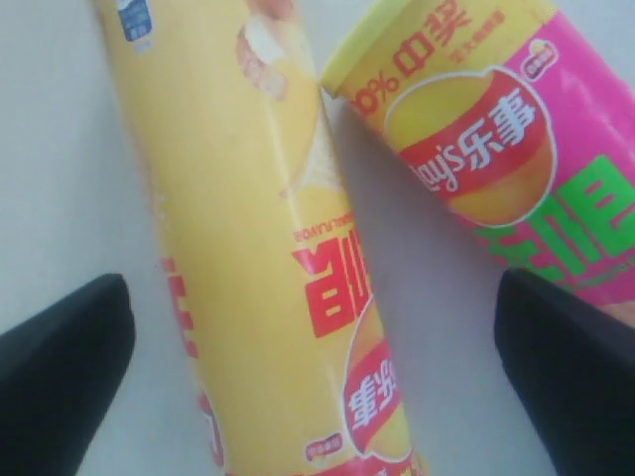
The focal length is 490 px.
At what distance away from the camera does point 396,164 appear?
0.633 ft

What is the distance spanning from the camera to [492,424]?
0.626ft

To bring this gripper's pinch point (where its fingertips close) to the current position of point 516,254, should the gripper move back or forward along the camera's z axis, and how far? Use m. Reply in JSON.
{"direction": "forward", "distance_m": 0.021}

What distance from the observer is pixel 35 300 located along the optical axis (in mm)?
199

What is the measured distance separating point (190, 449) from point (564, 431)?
0.156 m

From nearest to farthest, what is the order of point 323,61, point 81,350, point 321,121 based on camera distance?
point 81,350 → point 321,121 → point 323,61

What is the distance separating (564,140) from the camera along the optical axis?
0.118 metres

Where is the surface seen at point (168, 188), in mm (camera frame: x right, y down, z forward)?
(-38, -7, 127)

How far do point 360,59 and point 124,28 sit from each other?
0.061 meters

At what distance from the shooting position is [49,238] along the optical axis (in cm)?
19.9

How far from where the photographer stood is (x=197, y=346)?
13.1 cm

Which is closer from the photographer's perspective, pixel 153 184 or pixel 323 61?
pixel 153 184

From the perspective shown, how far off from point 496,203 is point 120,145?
0.476ft

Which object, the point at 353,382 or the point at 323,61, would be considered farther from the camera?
the point at 323,61

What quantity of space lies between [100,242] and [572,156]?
0.171 m

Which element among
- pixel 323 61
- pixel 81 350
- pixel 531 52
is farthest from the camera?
pixel 323 61

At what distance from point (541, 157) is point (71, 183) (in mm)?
172

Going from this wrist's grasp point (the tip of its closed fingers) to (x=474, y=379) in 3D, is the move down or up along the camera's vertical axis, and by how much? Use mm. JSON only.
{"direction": "down", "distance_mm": 31}

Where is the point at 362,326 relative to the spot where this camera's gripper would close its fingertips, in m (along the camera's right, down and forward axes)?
(0.011, -0.002, 0.014)

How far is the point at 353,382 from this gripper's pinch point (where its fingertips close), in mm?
17

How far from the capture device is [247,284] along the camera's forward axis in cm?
12.2

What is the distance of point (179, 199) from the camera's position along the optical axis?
0.411ft

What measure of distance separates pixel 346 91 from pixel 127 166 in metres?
0.104

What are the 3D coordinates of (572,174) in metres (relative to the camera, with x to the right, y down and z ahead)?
(0.063, -0.010, 0.120)

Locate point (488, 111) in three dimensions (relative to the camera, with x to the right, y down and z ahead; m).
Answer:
(0.043, -0.026, 0.121)

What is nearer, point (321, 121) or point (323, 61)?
point (321, 121)

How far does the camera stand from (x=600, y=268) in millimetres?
126
